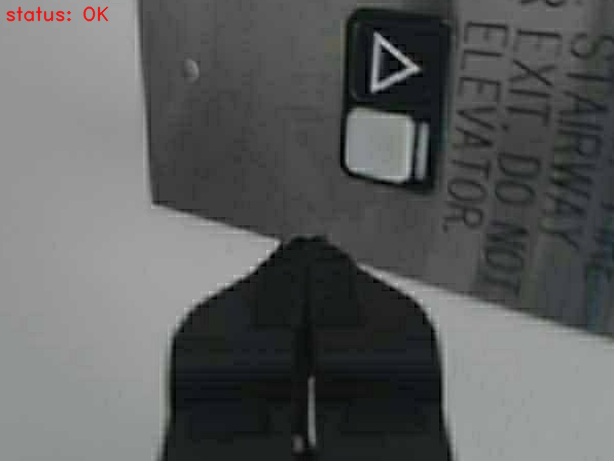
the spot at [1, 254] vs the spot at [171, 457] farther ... The spot at [1, 254].
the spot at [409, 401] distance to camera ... 19.6 centimetres.
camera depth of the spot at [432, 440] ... 19.4 centimetres.
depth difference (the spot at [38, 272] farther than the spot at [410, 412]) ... 14.8 centimetres.
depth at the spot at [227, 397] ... 20.1 centimetres.
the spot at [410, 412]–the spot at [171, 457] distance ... 7.3 centimetres.
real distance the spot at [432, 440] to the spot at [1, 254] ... 25.2 centimetres.
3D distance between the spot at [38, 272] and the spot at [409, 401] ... 22.4 centimetres.
